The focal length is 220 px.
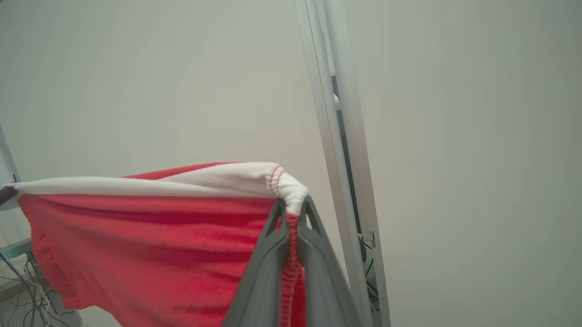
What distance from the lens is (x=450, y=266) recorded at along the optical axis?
397 mm

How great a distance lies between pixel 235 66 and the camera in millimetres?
442

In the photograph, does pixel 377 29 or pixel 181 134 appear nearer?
pixel 377 29

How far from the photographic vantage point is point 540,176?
0.322 meters

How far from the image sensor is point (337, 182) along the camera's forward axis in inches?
16.85

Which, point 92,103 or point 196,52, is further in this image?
point 92,103

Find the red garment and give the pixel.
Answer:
(159, 245)

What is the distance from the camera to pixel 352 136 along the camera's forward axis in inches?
15.89

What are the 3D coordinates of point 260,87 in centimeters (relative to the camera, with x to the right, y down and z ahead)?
(-5.7, -18.4, 43.6)

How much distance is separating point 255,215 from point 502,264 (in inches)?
18.31

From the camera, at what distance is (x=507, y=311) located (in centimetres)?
37.9

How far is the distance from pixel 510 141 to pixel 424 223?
0.178 meters

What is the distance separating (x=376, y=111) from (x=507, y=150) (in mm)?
205

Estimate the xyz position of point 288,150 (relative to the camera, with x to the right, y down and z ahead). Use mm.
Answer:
(-3, -64, 445)

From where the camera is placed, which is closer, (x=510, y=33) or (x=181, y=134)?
(x=510, y=33)

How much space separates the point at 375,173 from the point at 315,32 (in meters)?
0.269

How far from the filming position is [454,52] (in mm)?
325

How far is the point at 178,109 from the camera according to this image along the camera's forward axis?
45.0 cm
